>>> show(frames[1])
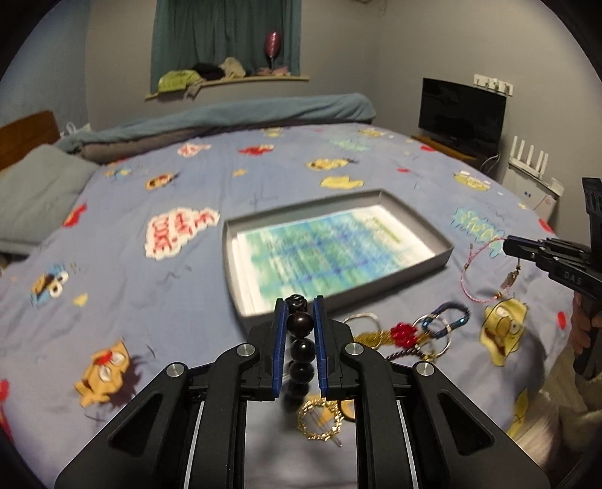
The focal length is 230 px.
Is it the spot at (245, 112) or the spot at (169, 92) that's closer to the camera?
The spot at (245, 112)
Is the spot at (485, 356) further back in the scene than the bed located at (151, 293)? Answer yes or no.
No
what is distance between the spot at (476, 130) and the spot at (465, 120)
About 10.1 cm
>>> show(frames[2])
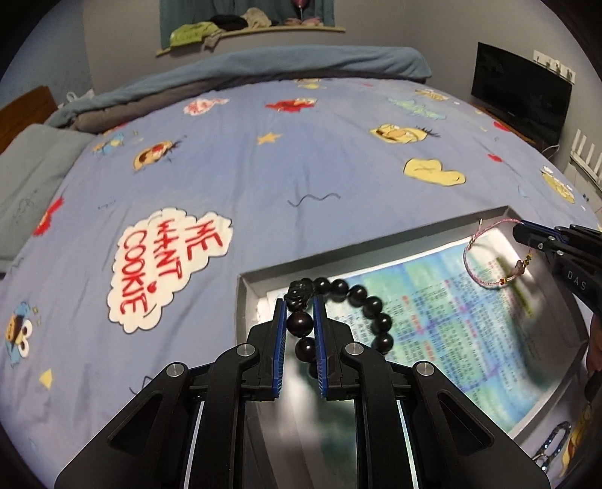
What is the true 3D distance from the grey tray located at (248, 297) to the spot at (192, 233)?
About 11.4 cm
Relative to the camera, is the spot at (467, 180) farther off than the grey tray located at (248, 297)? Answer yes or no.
Yes
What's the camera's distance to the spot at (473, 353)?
About 13.0 cm
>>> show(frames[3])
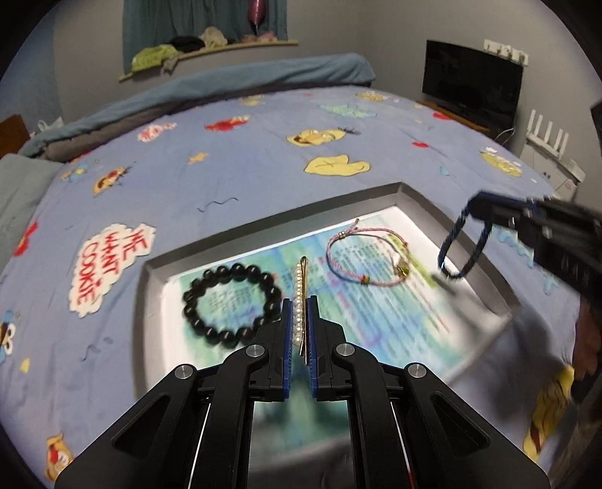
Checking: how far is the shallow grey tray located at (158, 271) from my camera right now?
About 19.7 cm
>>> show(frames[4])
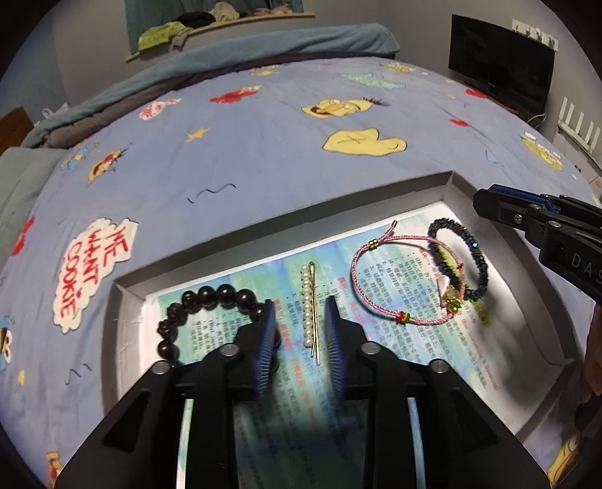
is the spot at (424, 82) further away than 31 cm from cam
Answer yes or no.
Yes
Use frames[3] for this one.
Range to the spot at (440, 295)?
About 18.0 cm
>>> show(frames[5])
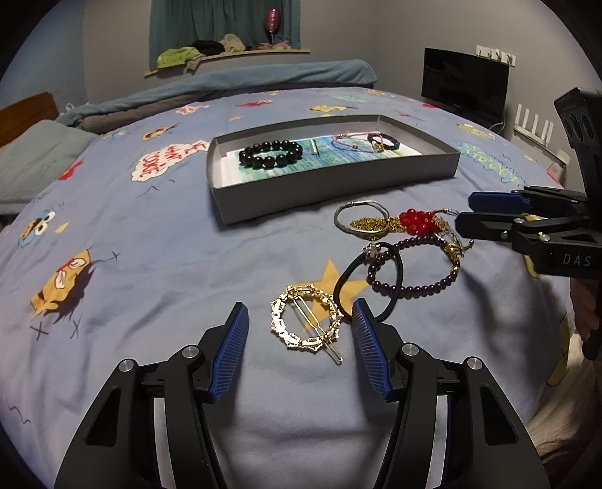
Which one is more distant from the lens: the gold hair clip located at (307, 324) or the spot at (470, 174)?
The spot at (470, 174)
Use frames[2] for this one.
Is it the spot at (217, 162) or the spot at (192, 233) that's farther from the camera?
The spot at (217, 162)
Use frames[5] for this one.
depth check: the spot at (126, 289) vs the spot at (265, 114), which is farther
The spot at (265, 114)
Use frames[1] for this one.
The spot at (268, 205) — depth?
About 44.0 cm
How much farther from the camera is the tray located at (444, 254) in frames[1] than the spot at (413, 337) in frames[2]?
12.3 cm
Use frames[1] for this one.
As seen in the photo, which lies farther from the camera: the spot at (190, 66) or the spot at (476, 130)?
The spot at (190, 66)
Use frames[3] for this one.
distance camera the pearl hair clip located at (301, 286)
About 13.3 cm
